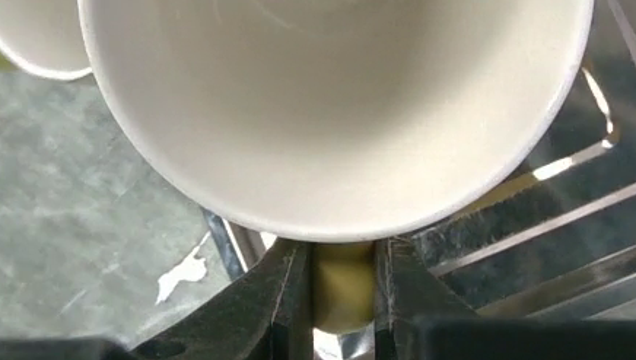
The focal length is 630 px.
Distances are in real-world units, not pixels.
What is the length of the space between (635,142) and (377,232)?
204 millimetres

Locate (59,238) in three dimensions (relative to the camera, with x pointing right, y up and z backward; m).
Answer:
(-0.140, -0.031, -0.360)

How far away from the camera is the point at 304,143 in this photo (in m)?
0.127

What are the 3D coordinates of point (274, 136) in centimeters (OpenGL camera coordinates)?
(-0.8, 0.9, -12.5)

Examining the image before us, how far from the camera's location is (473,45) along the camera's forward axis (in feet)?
0.402

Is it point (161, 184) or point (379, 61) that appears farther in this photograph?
point (161, 184)

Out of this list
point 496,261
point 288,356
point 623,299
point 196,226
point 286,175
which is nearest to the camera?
point 288,356

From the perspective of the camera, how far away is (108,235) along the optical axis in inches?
13.80

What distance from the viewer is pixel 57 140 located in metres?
0.358

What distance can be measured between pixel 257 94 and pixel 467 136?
0.044 metres

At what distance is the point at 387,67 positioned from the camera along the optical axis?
14.0cm

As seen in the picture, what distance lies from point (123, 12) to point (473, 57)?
65 mm

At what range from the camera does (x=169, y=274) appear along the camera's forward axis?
1.117 feet

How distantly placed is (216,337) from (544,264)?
0.766ft

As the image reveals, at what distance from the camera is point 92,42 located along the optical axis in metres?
0.097

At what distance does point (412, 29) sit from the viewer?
0.138m

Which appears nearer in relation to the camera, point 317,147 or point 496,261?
point 317,147

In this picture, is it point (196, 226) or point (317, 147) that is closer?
point (317, 147)

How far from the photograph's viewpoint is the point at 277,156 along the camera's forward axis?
0.122m

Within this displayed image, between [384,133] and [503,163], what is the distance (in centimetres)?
2.9

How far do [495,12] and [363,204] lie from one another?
0.145 ft

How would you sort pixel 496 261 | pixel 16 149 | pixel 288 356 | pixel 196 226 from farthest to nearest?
pixel 16 149 → pixel 196 226 → pixel 496 261 → pixel 288 356

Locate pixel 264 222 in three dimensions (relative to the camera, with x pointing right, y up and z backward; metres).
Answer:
(-0.009, -0.007, -0.111)
